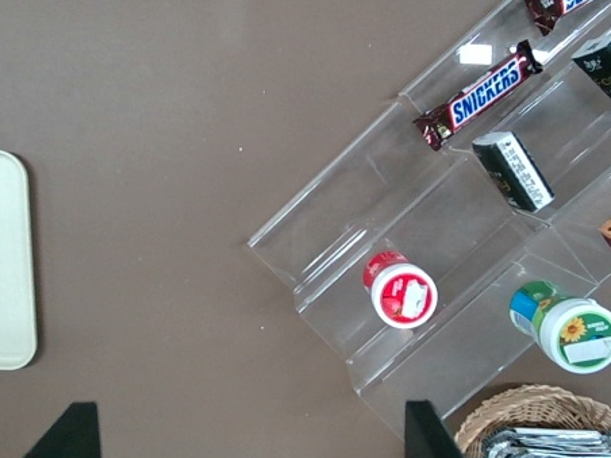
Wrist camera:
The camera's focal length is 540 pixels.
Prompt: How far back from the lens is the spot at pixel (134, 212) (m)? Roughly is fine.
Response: approximately 0.59 m

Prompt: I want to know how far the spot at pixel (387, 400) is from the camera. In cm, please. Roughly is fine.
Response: approximately 54 cm

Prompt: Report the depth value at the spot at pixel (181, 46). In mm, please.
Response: approximately 568 mm

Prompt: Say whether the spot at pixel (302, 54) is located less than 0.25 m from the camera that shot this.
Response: nope

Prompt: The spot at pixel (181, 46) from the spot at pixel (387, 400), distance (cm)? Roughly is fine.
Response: approximately 43 cm

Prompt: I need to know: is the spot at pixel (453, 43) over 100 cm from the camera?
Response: nope

